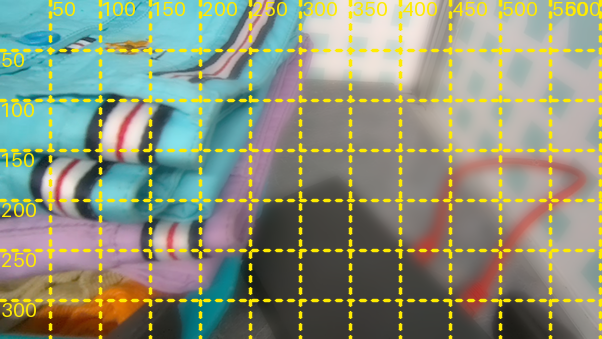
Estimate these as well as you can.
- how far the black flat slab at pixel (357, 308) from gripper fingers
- Distance is 0.123 m.
